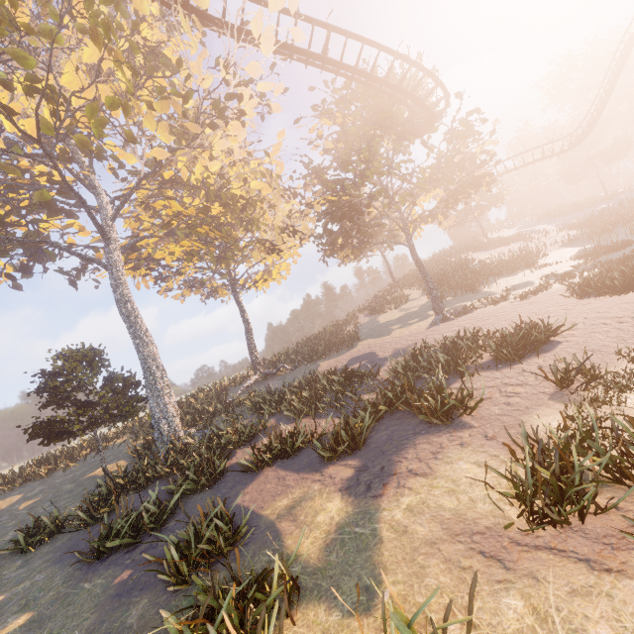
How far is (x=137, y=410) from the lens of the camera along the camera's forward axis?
53.1ft

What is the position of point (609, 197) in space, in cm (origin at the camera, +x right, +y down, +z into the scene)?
(4118, -1679, 4459)

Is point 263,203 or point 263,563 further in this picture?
point 263,203

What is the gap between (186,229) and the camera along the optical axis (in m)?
21.7

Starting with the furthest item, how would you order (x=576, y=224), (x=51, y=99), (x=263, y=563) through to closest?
(x=576, y=224) > (x=51, y=99) > (x=263, y=563)

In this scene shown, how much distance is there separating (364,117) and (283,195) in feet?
25.0

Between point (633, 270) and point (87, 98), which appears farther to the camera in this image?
point (633, 270)

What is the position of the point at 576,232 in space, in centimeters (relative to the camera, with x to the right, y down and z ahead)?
(2786, -911, 3409)

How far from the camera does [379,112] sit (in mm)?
21484

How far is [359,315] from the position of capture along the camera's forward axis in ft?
123

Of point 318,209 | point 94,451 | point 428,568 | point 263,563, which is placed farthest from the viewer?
point 318,209

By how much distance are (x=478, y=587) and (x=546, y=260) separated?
32.3 metres

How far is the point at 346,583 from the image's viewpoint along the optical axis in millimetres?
5207

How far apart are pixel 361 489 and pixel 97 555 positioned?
7.60 meters

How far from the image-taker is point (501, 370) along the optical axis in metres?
11.3

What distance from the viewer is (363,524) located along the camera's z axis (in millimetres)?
6414

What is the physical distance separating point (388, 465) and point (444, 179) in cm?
2288

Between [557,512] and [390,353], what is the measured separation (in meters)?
15.3

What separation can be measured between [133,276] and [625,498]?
33653 millimetres

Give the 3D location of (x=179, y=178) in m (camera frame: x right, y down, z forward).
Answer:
(-10.54, -10.61, 24.34)

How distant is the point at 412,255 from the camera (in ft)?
81.6

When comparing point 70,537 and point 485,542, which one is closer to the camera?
point 485,542

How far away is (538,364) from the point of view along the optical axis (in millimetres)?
10969
